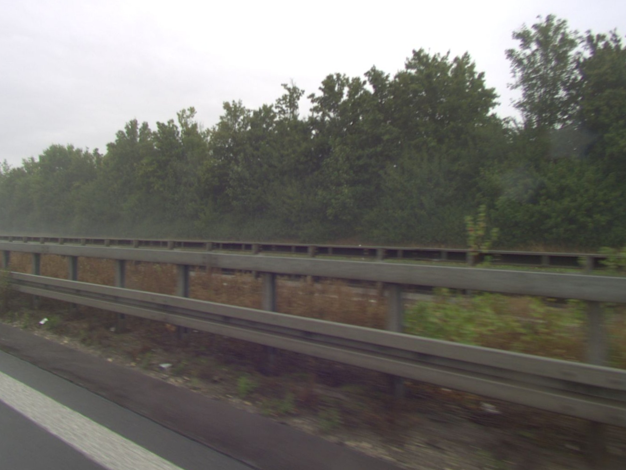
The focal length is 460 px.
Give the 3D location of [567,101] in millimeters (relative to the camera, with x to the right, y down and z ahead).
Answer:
(14114, -7283, 27666)

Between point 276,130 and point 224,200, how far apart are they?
7.70m

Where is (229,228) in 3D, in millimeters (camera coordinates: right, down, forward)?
(-7300, -561, 39808)

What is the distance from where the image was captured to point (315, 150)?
34.7m

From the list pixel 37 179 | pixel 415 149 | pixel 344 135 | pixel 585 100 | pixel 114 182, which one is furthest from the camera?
pixel 37 179

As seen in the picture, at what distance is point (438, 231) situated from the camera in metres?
29.2

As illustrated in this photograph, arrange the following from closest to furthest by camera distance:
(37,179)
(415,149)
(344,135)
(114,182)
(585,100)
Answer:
1. (585,100)
2. (415,149)
3. (344,135)
4. (114,182)
5. (37,179)

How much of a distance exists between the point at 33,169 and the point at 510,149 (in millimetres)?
58920

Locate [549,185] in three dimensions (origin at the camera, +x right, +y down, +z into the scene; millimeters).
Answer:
(12040, -2503, 25493)

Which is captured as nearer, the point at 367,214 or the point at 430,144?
the point at 430,144

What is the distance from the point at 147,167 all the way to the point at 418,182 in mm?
29762

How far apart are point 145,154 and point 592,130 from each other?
3885cm

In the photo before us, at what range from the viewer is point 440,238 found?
29.1 m

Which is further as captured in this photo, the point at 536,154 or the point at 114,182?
the point at 114,182

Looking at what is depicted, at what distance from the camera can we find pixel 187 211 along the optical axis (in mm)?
43025

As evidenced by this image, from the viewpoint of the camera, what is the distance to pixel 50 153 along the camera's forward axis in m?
60.6

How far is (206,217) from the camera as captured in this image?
42095 millimetres

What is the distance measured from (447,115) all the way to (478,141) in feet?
8.50

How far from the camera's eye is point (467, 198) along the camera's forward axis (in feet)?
99.3

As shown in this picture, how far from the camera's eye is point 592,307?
308cm

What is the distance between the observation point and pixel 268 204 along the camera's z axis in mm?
37833

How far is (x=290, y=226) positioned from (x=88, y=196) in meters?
29.6

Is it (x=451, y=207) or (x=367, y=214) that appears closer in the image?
(x=451, y=207)
